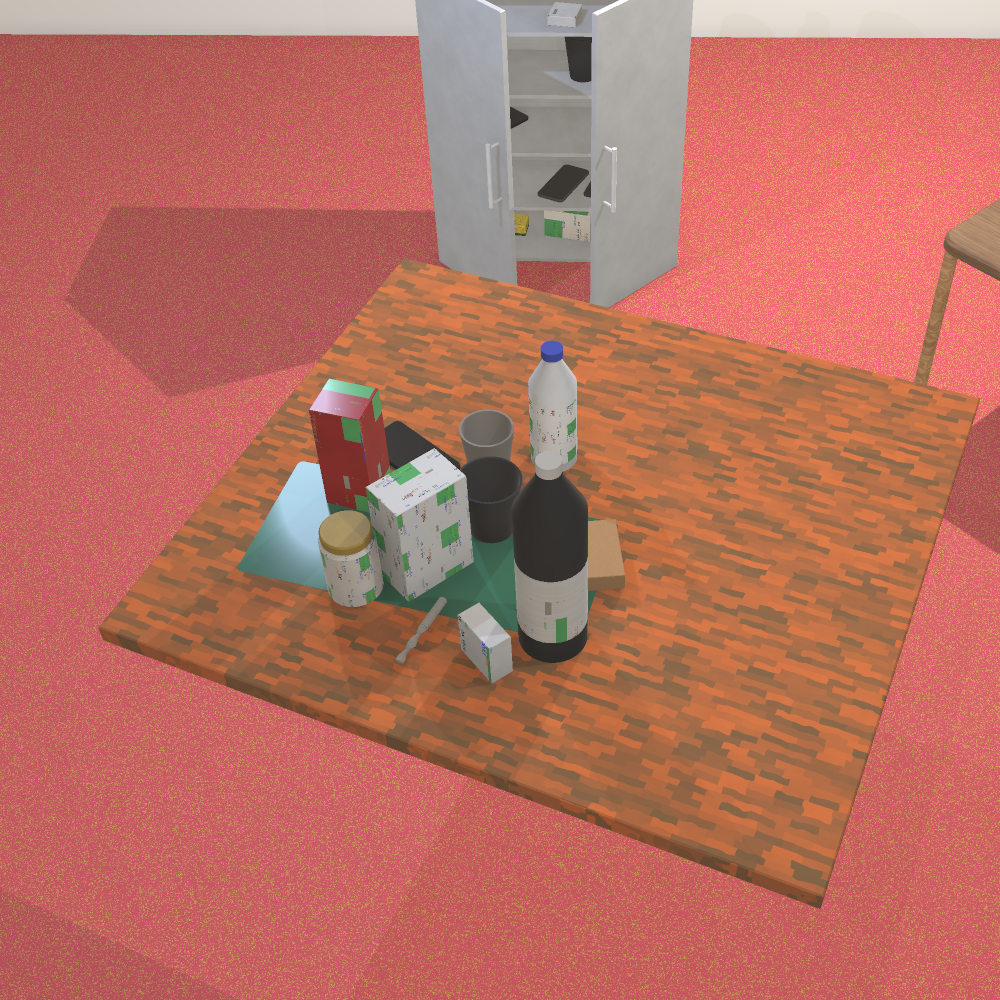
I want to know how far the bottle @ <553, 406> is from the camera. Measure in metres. 1.82 m
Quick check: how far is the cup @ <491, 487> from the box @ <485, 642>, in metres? 0.29 m
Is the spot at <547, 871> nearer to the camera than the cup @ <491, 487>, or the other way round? the cup @ <491, 487>
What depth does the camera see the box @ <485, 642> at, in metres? 1.61 m
